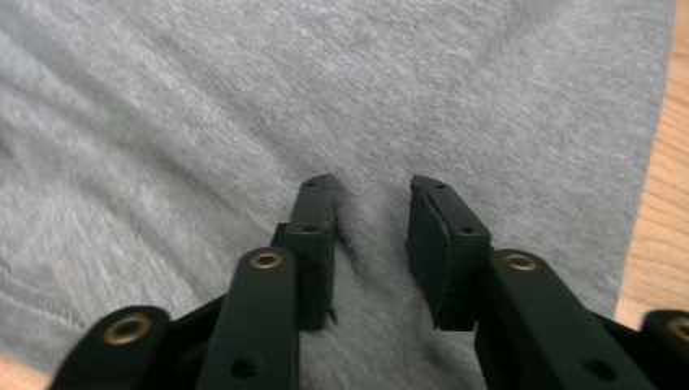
- closer to viewer the surface at [660, 38] vs the fabric located at [244, 122]: The fabric located at [244, 122].
- the surface at [538, 350] observed depth: 2.1 inches.
- estimated depth of the surface at [537, 86]: 4.9 inches.
- the surface at [312, 163] observed depth: 4.5 inches.
- depth reading for the surface at [140, 143]: 4.4 inches.
- true distance the fabric located at [244, 122] to the surface at [660, 38]: 6.6 inches.
